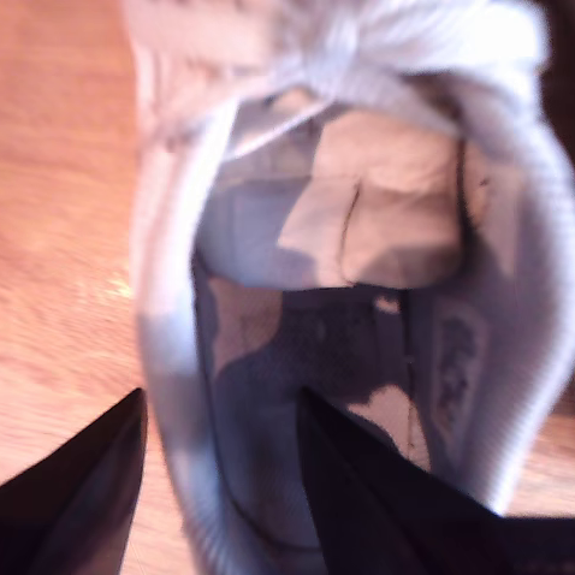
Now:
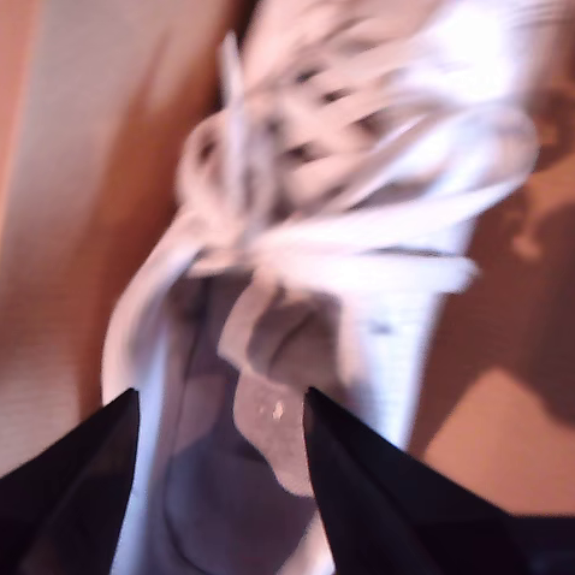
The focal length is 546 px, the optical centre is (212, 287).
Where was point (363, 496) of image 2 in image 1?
on the gripper
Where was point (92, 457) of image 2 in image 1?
on the gripper
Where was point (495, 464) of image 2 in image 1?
out of view
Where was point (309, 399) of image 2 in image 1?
on the gripper
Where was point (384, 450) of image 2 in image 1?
on the gripper
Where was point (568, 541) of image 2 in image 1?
on the gripper
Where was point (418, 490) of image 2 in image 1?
on the gripper
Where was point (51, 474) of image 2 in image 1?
on the gripper
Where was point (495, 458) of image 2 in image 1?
out of view
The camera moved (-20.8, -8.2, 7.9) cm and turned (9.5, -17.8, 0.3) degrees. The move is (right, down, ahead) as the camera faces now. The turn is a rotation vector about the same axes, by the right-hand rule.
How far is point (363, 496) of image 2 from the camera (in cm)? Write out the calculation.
Same point in image 1: it moves with the camera, so can't triangulate
Depth by eye ≈ 9.4 cm
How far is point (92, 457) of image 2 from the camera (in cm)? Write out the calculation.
Same point in image 1: it moves with the camera, so can't triangulate
Depth by eye ≈ 9.5 cm
